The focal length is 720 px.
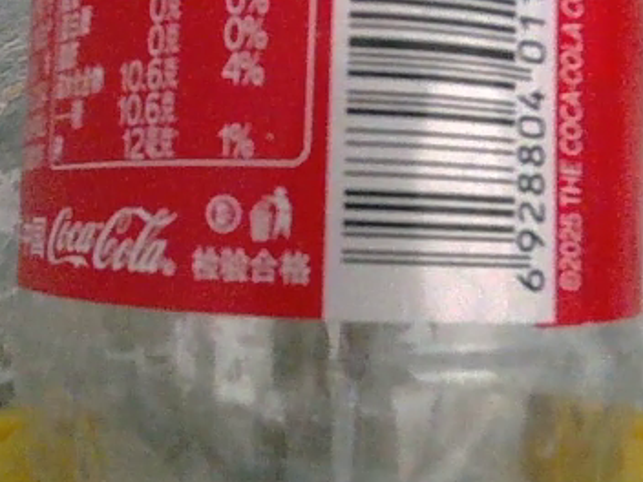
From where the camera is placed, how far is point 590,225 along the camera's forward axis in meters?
0.064

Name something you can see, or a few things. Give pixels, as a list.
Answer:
- clear Coca-Cola bottle (327,77)

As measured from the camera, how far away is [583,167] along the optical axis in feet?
0.208

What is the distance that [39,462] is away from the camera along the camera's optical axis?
0.068m

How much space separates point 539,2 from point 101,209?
0.136ft

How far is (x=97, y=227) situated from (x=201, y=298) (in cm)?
1.2

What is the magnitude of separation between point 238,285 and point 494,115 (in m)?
0.025

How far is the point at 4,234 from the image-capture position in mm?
108

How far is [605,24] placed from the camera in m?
0.065

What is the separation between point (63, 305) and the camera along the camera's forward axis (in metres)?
0.064

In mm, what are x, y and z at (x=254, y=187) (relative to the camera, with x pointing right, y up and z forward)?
(-5, 4, 56)

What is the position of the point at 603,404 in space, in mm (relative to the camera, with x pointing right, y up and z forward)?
(26, -15, 68)

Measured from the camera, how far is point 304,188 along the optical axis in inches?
2.19

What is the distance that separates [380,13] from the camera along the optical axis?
5.6cm
